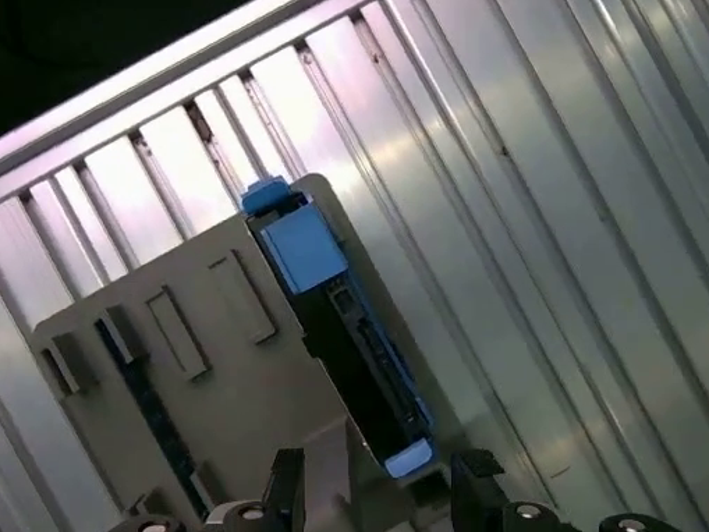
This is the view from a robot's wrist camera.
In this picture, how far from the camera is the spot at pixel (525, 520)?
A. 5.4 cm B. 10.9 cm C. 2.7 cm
B
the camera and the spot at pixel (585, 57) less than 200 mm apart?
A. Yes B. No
B
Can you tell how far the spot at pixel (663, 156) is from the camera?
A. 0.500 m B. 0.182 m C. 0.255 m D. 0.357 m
D
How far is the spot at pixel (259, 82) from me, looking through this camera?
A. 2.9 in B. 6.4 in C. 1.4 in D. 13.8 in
D
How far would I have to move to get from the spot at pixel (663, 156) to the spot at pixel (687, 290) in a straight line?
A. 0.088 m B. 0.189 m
A
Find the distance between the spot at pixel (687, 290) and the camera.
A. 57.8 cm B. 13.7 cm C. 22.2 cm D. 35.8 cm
D
